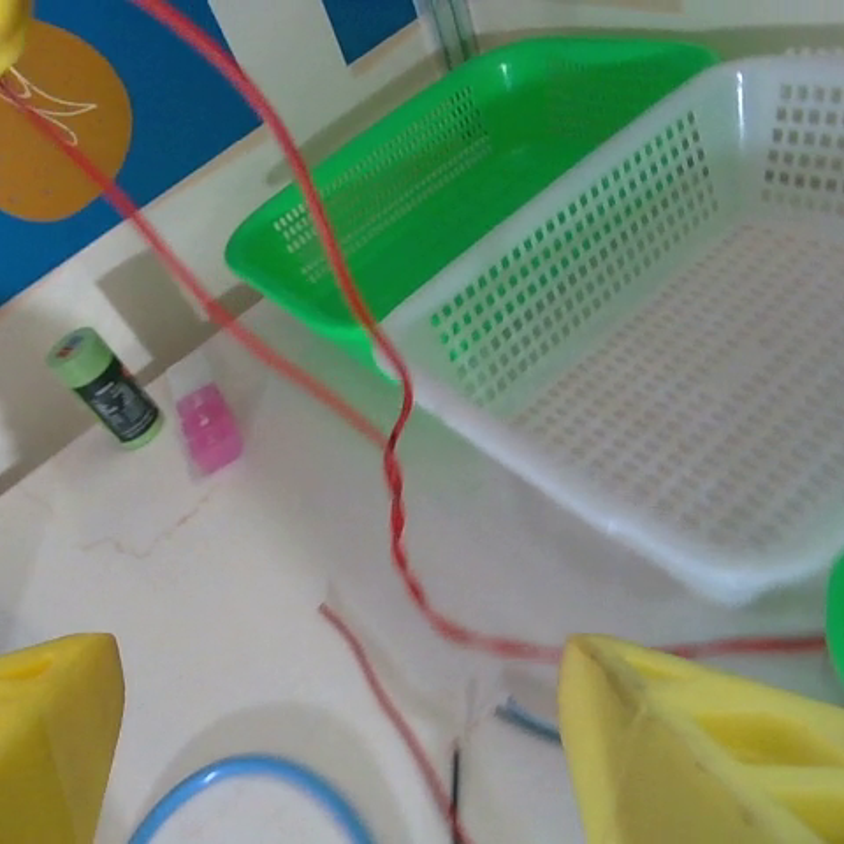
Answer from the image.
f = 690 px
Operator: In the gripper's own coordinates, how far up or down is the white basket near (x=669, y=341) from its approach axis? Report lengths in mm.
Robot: 86 down
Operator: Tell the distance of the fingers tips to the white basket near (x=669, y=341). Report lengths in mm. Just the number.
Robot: 436
